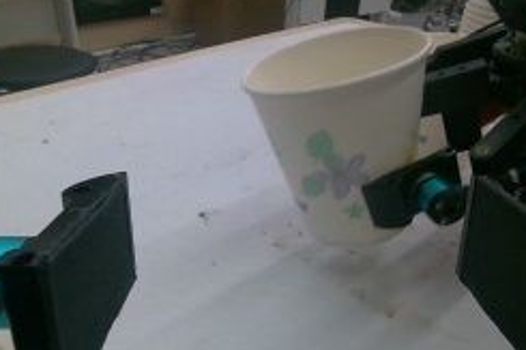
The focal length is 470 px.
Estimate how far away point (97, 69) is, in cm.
118.0
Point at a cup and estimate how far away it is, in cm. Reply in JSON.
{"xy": [333, 89], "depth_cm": 17.6}
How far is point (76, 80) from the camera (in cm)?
46.0
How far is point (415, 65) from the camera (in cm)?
18.1
